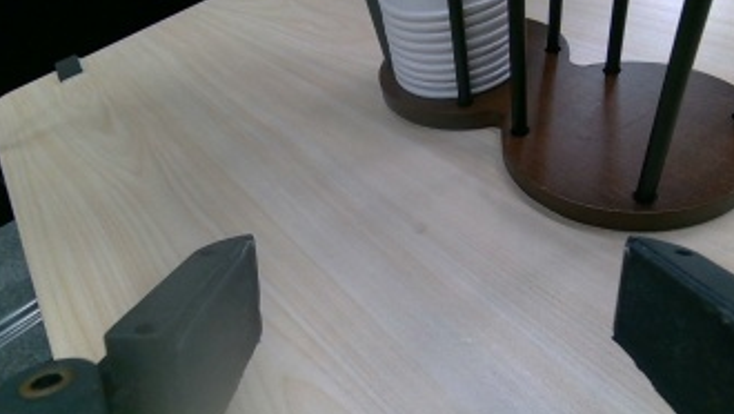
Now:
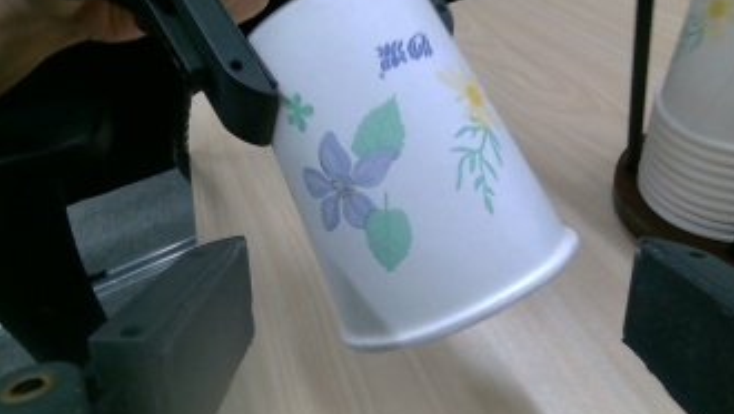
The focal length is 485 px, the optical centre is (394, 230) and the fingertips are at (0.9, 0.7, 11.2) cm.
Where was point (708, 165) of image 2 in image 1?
[417, 35]
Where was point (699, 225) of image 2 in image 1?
[432, 89]
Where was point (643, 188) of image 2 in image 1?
[396, 75]
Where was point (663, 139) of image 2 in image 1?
[389, 24]
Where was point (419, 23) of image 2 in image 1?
out of view
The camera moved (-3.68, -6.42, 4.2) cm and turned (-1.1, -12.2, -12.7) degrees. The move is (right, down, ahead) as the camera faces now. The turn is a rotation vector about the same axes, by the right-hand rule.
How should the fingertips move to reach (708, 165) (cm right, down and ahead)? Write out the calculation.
Match in image 1: (417, 35)
Lens distortion: small
Corrected for the turn = (417, 35) rotated by (1.1, 12.2, 12.7) degrees = (569, 38)
Shift in x = 569 - 708 = -139 px
Pixels from centre = 569 - 394 = 175 px
Depth = (focal length * move right - pixels from centre * move ahead) / shift = (485 * (-3.68) - 175 * 4.2) / (-139) = (-1784.8 - 735) / (-139) = -2519.8 / (-139) = 18.1 cm
Right of the camera = (x - centre x) * depth / focal length = (708 - 394) * 18.1 / 485 = 11.7 cm
Down from the camera = (y - centre y) * depth / focal length = (165 - 230) * 18.1 / 485 = -2.4 cm
From the fingertips = (right, down, depth) - fingertips = (11.7, -2.4, 18.1) - (0.9, 0.7, 11.2) = (10.8, -3.1, 6.9) cm
If I closed now, would that point be between the fingertips? no
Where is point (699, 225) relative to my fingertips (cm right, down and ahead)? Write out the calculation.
Match in image 1: (432, 89)
Lens distortion: small
Corrected for the turn = (432, 89) rotated by (1.1, 12.2, 12.7) degrees = (573, 96)
Shift in y = 96 - 225 = -129 px
Pixels from centre = 96 - 230 = -134 px
Depth = (focal length * move down - pixels from centre * move ahead) / shift = (485 * (-6.42) - (-134) * 4.2) / (-129) = (-3113.7 - (-562.8)) / (-129) = -2550.9 / (-129) = 19.8 cm
Right of the camera = (x - centre x) * depth / focal length = (699 - 394) * 19.8 / 485 = 12.5 cm
Down from the camera = (y - centre y) * depth / focal length = (225 - 230) * 19.8 / 485 = -0.2 cm
From the fingertips = (right, down, depth) - fingertips = (12.5, -0.2, 19.8) - (0.9, 0.7, 11.2) = (11.6, -0.9, 8.6) cm
If I closed now, would that point be between the fingertips? no
